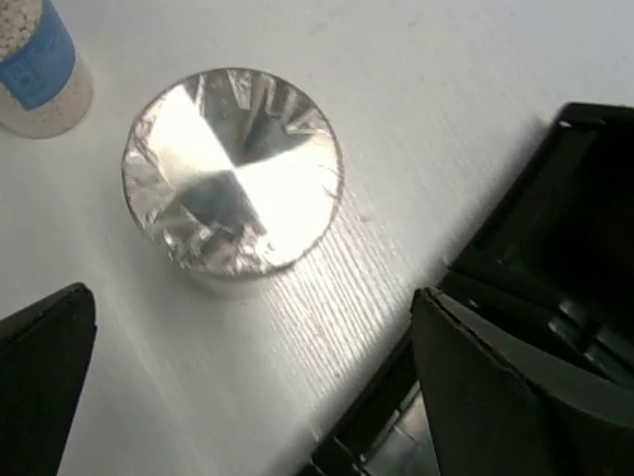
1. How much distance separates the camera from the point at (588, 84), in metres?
Around 0.375 m.
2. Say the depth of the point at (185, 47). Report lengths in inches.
It's about 13.6 in away.
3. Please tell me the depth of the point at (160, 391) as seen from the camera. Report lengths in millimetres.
I'd estimate 310 mm.
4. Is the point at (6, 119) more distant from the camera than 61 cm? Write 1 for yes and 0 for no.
0
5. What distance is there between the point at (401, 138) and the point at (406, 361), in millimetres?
Just about 133 mm.
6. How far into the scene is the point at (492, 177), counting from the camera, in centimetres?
It's roughly 35.7 cm from the lens.
